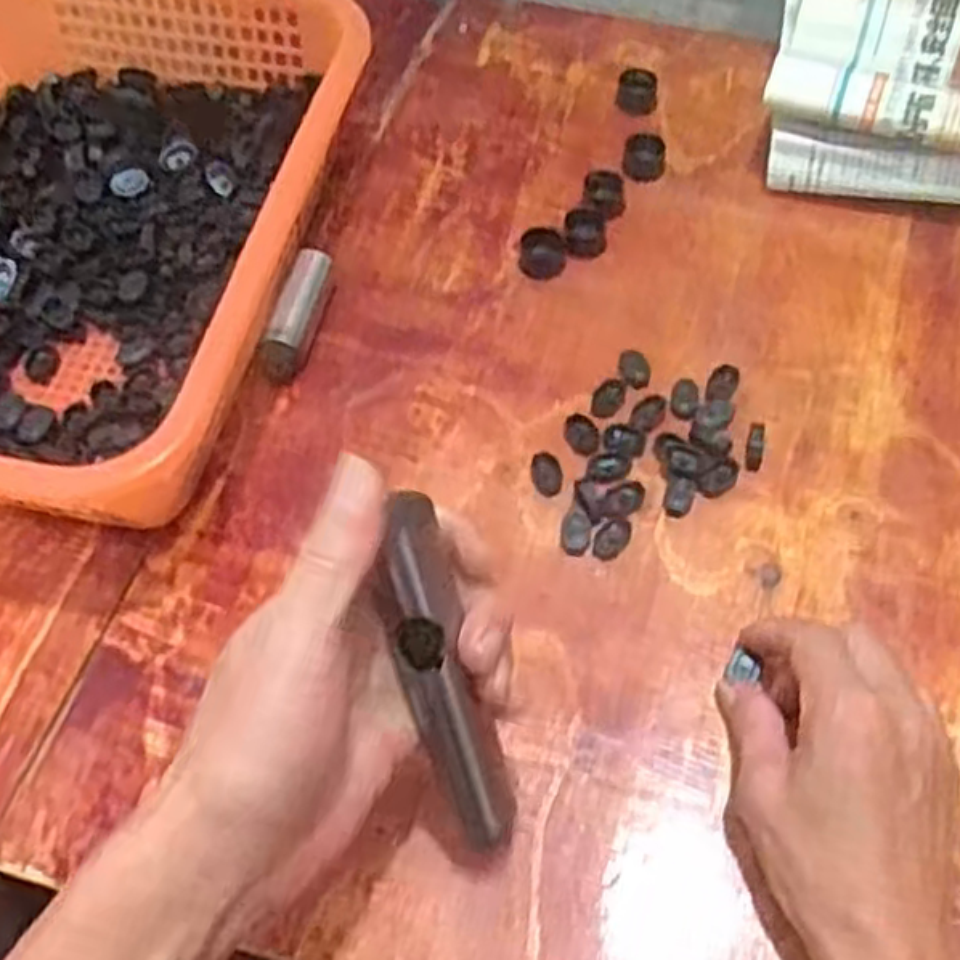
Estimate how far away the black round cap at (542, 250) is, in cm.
59.3
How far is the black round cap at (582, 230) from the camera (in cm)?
60.4
